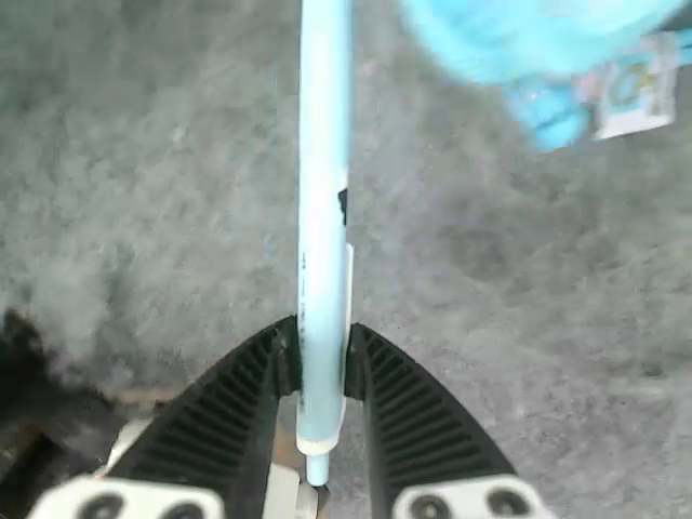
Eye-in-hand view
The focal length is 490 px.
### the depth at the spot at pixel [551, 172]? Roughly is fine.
0.18 metres

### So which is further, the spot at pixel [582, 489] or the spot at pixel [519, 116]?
the spot at pixel [582, 489]

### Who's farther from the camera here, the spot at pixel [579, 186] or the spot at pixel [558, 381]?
the spot at pixel [558, 381]

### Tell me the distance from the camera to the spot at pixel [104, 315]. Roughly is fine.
0.20 metres

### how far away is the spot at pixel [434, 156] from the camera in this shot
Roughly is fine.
0.17 metres

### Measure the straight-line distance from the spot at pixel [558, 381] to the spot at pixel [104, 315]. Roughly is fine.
0.20 metres

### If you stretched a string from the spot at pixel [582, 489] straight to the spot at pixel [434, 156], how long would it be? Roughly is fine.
0.19 metres

